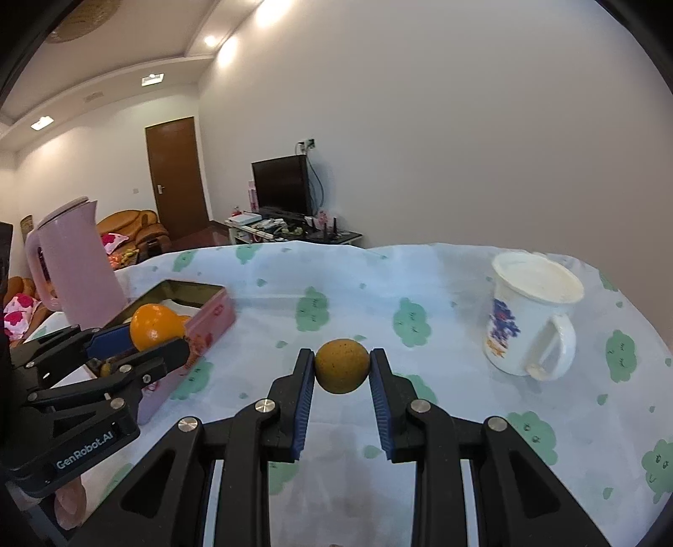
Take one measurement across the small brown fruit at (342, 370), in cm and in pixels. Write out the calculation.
Physical size ≈ 2.6 cm
Endpoints: (342, 338), (342, 394)
Apparent size = 394 − 338 = 56 px
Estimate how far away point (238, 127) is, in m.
2.31
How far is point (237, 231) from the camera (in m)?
2.35
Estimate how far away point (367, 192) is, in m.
1.48
